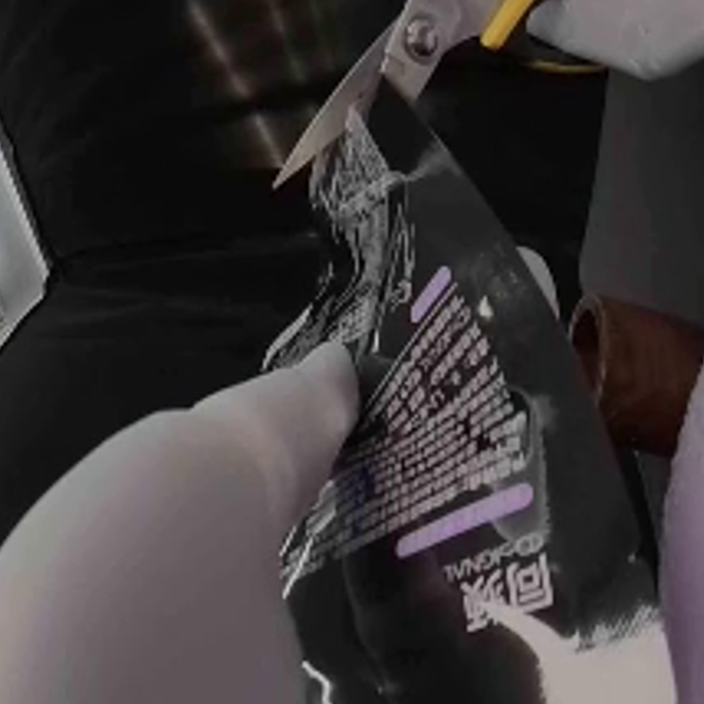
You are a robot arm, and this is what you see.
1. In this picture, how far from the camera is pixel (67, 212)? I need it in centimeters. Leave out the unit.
118.9
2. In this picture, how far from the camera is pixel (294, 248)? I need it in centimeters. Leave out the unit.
120.4
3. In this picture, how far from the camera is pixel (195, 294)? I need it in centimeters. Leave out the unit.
119.0
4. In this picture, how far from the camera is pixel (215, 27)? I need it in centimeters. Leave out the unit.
92.4
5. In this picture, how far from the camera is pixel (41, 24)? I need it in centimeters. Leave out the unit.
86.5
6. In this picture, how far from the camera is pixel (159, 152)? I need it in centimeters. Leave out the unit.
109.2
